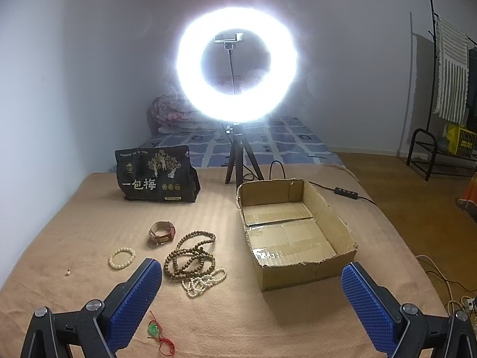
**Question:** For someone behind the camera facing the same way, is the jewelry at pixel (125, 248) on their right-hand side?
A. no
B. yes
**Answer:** A

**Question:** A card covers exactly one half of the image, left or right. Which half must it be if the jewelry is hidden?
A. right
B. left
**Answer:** B

